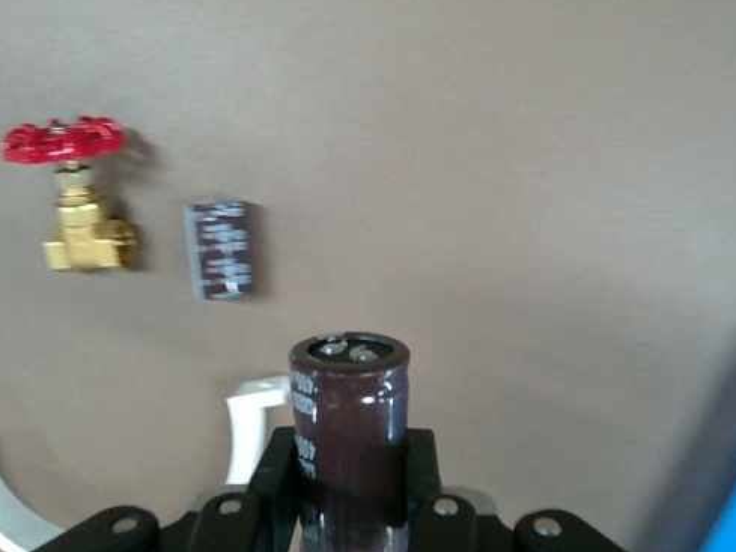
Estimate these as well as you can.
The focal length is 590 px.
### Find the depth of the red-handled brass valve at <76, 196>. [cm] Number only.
27.8

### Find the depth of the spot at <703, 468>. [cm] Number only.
31.6

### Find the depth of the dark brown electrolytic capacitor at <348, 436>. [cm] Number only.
13.8

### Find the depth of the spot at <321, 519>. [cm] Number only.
14.5

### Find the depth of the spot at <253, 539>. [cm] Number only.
10.9

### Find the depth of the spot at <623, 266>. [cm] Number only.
30.1

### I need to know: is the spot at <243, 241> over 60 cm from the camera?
no

